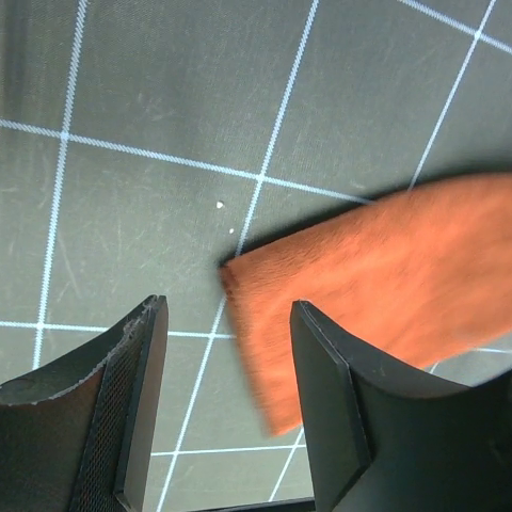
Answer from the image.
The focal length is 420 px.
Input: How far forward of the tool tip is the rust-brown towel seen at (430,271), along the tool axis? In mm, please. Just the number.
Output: 97
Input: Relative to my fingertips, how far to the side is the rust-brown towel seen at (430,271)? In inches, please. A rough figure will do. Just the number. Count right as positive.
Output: +5
